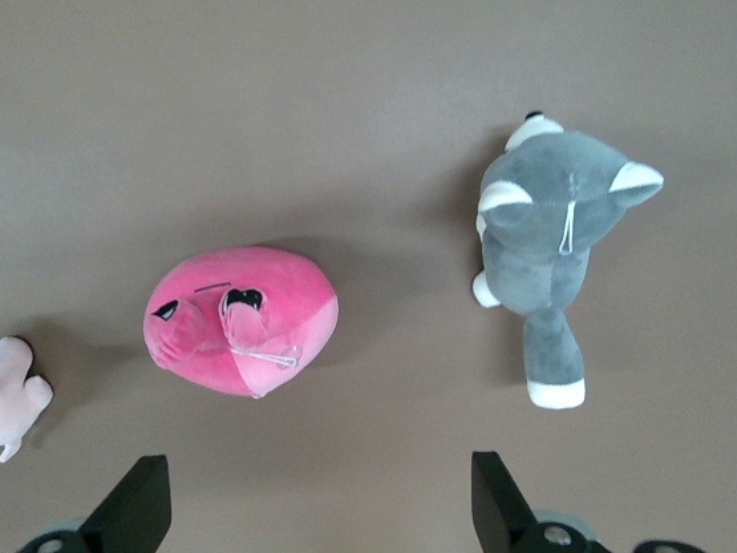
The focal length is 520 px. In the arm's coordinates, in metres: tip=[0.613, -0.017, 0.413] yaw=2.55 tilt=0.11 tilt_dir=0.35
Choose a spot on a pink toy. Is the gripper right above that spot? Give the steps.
Pink toy: pixel (241, 317)
Where the gripper would land: (366, 251)
Offset right in the image ≈ -0.091 m
Offset up in the image ≈ -0.019 m
Image right, in the arm's axes = (cos(yaw), sin(yaw)) = (cos(2.55), sin(2.55)) = (-0.830, 0.558)
Image up, in the arm's axes = (-sin(yaw), cos(yaw)) = (-0.558, -0.830)
Move = offset right * image right + offset up * image up = -0.091 * (-0.830, 0.558) + (-0.019) * (-0.558, -0.830) = (0.086, -0.035) m
Goal = tip + move = (0.613, -0.017) + (0.086, -0.035) = (0.699, -0.052) m
Distance to move = sqrt(0.086^2 + (-0.035)^2) = 0.093 m
Lined up (within 0.02 m)? 0.093 >= 0.02, so no
